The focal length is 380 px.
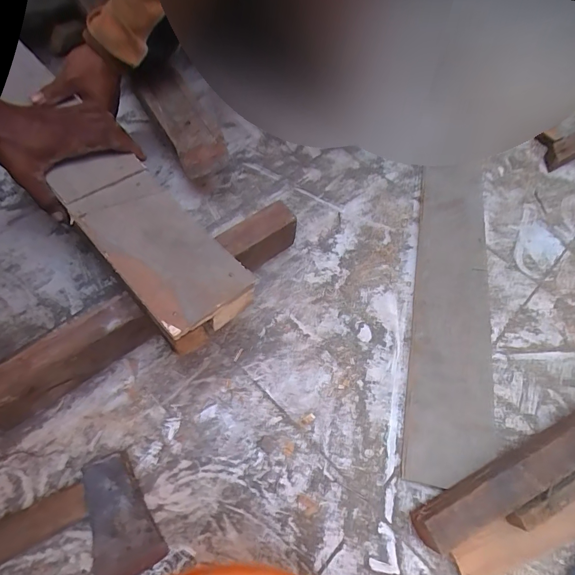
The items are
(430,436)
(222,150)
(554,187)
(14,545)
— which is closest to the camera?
(14,545)

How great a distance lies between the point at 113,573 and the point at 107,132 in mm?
463

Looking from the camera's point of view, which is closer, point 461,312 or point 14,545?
point 14,545

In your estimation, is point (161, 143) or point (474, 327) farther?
point (161, 143)

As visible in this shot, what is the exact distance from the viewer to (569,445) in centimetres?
37.5

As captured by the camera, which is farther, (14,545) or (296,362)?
(296,362)

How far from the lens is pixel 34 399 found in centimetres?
39.8

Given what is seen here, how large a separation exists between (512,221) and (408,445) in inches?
15.57

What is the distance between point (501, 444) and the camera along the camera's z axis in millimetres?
431

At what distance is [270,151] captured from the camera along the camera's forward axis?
0.67 m

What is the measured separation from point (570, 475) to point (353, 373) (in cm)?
23.1

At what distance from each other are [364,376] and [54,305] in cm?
40.5

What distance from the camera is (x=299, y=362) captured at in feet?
1.55

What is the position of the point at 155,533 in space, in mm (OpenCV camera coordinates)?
(-127, 237, 365)

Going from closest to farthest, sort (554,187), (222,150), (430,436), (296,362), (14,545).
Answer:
(14,545), (430,436), (296,362), (222,150), (554,187)

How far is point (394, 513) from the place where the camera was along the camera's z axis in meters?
0.39

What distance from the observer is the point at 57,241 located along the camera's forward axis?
0.54 metres

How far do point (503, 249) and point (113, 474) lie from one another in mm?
592

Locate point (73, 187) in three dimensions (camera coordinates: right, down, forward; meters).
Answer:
(-0.249, -0.117, 0.442)

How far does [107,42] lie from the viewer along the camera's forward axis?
0.51 metres

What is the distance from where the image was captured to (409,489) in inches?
16.08

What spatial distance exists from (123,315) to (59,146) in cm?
20.5

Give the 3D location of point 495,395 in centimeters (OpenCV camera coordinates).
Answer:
(25.4, 13.2, 46.4)
